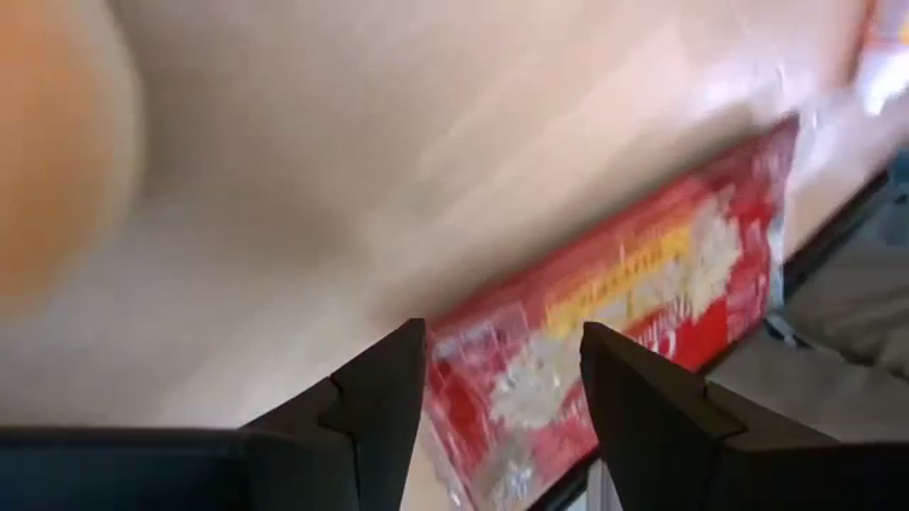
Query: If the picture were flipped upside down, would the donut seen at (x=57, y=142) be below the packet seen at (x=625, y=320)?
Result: Yes.
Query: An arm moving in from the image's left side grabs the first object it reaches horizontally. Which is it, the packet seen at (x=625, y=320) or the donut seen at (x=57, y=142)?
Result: The donut.
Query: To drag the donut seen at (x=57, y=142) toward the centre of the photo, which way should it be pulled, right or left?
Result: Right.
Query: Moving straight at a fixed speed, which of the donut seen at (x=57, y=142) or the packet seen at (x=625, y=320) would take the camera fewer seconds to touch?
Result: The donut.
